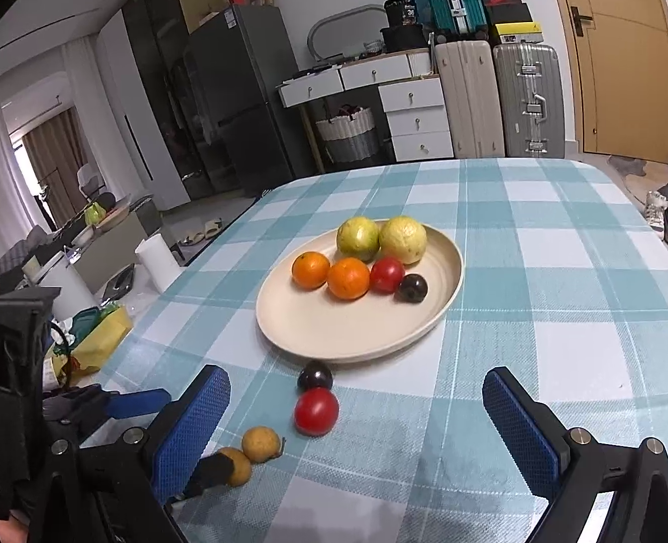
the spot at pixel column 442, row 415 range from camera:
17.6 cm
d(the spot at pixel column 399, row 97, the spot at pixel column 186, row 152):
197.4 cm
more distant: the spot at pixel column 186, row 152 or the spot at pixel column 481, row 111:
the spot at pixel column 186, row 152
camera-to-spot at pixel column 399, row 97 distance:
148.4 cm
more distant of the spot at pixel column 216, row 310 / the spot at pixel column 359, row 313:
the spot at pixel column 216, row 310
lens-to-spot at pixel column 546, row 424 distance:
6.4 cm
